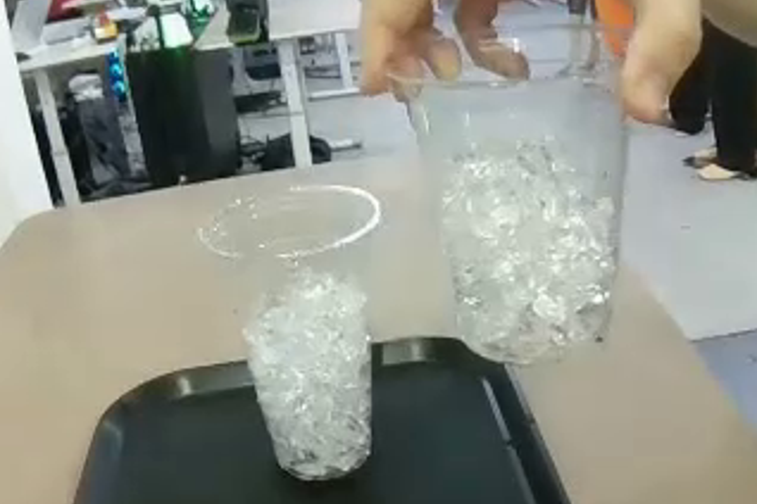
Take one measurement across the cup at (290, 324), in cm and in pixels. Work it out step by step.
Physical size ~ 15.4 cm
Edge pixels: (290, 186), (290, 471)
Size in the image = 471 - 186 = 285 px
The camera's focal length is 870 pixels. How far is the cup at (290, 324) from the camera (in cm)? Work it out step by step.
Distance = focal length * physical size / size in the image = 870 * 15.4 / 285 = 47.0 cm
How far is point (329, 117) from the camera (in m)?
4.486
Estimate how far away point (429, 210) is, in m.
0.792
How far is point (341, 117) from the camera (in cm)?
445.9
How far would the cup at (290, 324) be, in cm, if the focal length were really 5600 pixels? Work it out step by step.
Distance = focal length * physical size / size in the image = 5600 * 15.4 / 285 = 302.6 cm
